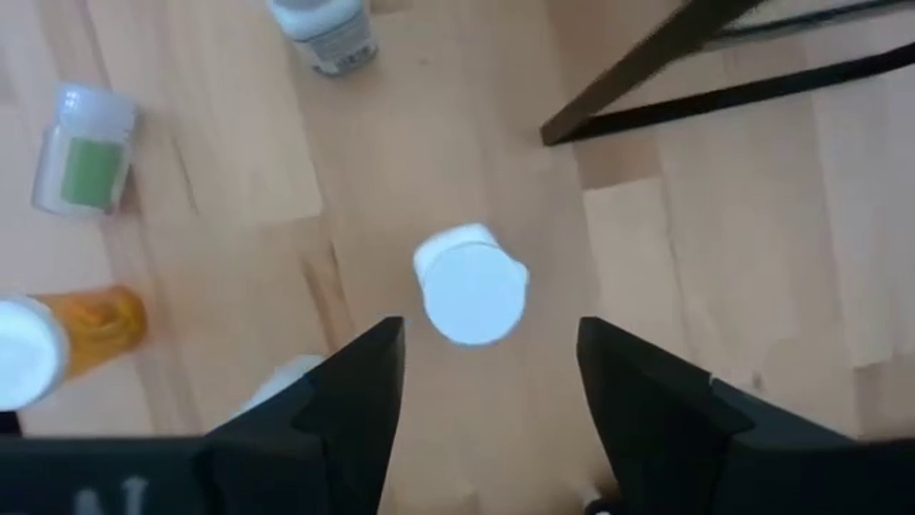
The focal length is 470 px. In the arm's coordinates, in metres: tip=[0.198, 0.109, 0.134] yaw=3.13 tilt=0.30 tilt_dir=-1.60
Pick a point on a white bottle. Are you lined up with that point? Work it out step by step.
White bottle: at (472, 291)
Spot straight below the gripper: (483, 296)
Error right in the picture ≈ -0.005 m
Error up in the picture ≈ 0.002 m
Picture right, in the arm's axes = (cos(yaw), sin(yaw)) = (cos(3.13), sin(3.13)) = (-1.000, 0.012)
Picture up, in the arm's axes = (-sin(yaw), cos(yaw)) = (-0.012, -1.000)
Move = error right * picture right + error up * picture up = -0.005 * (-1.000, 0.012) + 0.002 * (-0.012, -1.000) = (0.005, -0.002) m
Goal = tip + move = (0.198, 0.109) + (0.005, -0.002) = (0.203, 0.107) m
Length of the move = sqrt(0.005^2 + (-0.002)^2) = 0.005 m
Lined up (within 0.02 m)? 0.005 < 0.02, so yes
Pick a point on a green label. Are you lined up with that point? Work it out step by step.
Green label: at (86, 143)
Spot straight below the gripper: (483, 296)
Error right in the picture ≈ -0.184 m
Error up in the picture ≈ 0.064 m
Picture right, in the arm's axes = (cos(yaw), sin(yaw)) = (cos(3.13), sin(3.13)) = (-1.000, 0.012)
Picture up, in the arm's axes = (-sin(yaw), cos(yaw)) = (-0.012, -1.000)
Move = error right * picture right + error up * picture up = -0.184 * (-1.000, 0.012) + 0.064 * (-0.012, -1.000) = (0.183, -0.066) m
Goal = tip + move = (0.198, 0.109) + (0.183, -0.066) = (0.381, 0.043) m
Length of the move = sqrt(0.183^2 + (-0.066)^2) = 0.195 m
Lined up (within 0.02 m)? 0.195 >= 0.02, so no
